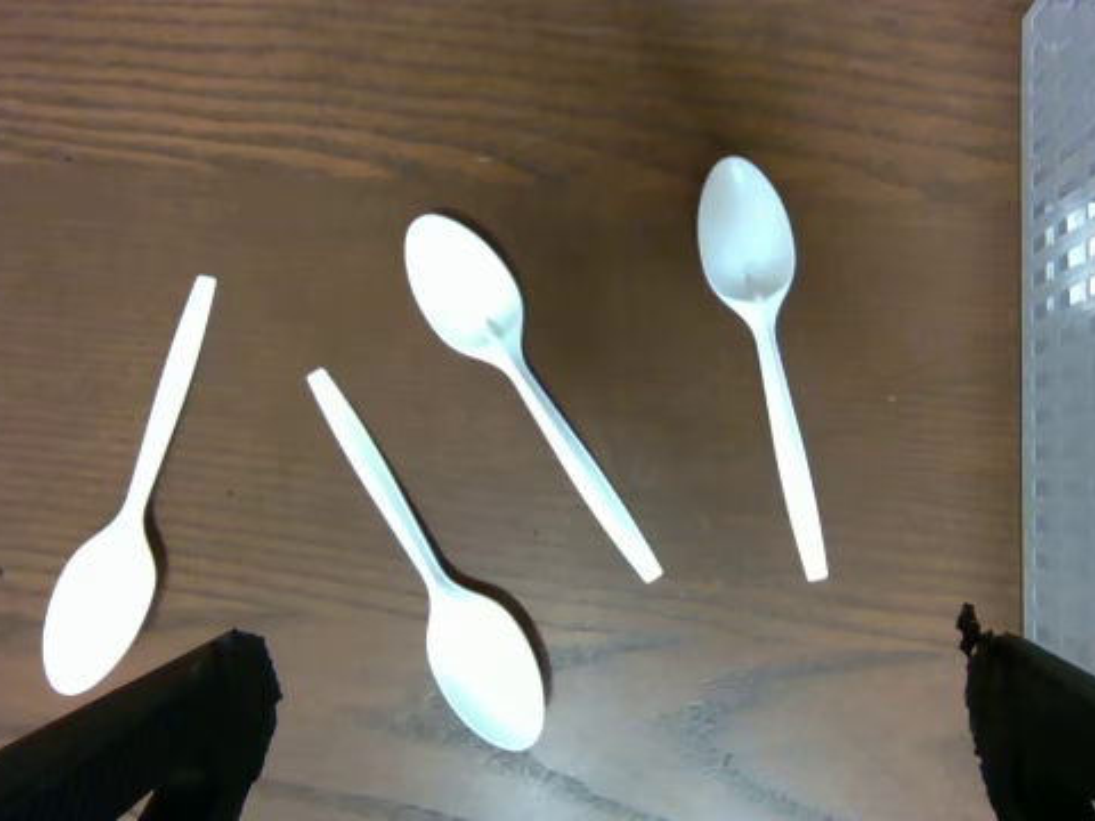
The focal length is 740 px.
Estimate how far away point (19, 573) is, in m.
0.30
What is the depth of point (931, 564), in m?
0.29
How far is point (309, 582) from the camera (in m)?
0.30
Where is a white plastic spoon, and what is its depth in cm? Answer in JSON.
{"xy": [747, 238], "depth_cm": 29.4}
